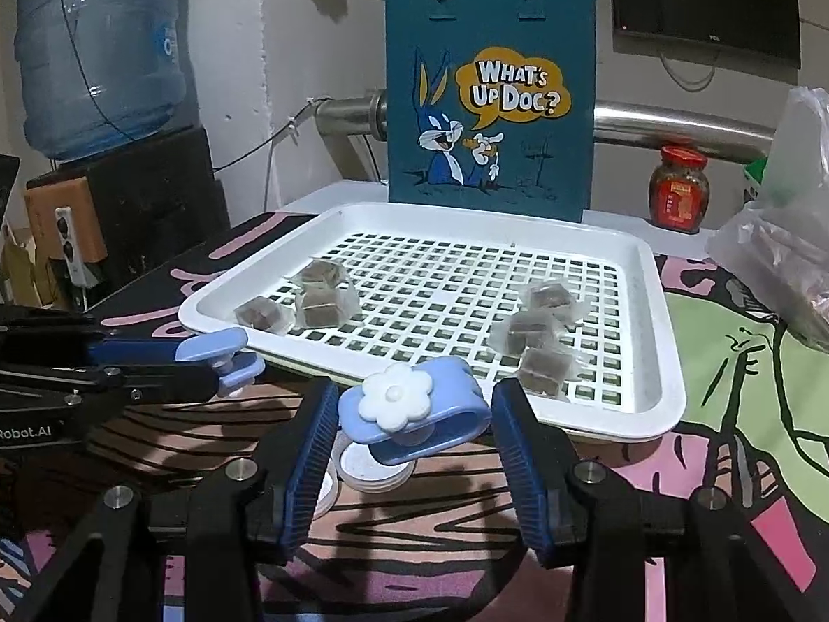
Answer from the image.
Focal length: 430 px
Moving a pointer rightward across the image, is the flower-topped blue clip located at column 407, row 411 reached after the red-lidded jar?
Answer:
No.
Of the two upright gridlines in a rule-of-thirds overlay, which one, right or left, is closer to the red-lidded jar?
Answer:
Right.
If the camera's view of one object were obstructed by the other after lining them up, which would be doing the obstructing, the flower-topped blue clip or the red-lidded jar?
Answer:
The flower-topped blue clip.
